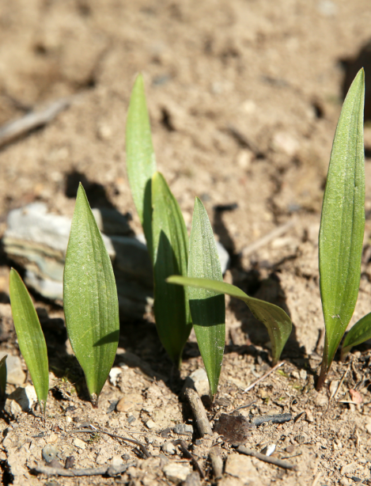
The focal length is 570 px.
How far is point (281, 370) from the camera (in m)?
0.179
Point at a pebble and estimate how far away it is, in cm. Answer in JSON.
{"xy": [198, 382], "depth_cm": 17.5}
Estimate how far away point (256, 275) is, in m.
0.216
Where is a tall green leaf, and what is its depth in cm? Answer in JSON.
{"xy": [343, 223], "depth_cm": 16.0}
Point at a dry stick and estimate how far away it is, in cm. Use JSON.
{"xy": [82, 472], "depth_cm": 15.3}
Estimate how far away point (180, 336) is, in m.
0.177
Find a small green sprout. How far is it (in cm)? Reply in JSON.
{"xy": [30, 336], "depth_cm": 16.3}
